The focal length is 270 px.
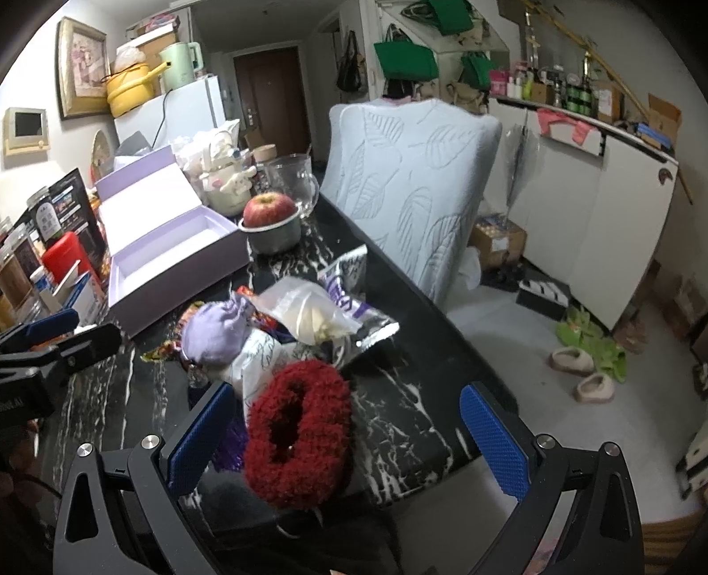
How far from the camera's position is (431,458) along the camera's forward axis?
0.165 m

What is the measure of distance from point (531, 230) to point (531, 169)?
1.181 ft

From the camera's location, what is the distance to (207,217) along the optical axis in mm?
482

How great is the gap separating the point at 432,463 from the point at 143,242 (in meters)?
0.579

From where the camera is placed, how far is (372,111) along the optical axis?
54.2cm

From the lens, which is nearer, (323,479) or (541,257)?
(323,479)

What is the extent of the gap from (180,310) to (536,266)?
1.702 meters

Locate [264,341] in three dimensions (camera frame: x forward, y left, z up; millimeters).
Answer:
(189, 65, -39)

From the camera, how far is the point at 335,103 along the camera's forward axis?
2.798 meters

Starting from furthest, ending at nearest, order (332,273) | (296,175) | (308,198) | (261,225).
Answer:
1. (308,198)
2. (296,175)
3. (261,225)
4. (332,273)

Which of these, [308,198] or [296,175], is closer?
[296,175]

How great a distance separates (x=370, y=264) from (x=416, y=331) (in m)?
0.128

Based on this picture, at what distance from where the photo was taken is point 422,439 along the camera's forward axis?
17.8cm

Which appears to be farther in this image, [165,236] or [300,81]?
[300,81]

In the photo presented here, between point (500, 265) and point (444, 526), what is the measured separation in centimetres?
138.3

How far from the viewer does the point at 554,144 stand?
0.959m

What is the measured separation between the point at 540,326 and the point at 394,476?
1.334 metres

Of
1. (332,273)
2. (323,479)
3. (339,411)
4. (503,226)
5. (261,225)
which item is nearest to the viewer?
(323,479)

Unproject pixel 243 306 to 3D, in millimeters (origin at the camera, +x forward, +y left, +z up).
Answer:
(220, 95, -15)

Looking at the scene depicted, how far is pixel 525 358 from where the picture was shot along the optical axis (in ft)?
3.328

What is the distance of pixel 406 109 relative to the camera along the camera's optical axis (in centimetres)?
49.0

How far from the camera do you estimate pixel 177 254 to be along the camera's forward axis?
44.1 cm

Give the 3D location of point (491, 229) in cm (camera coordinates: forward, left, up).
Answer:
(142.5, -79.9, 34.4)
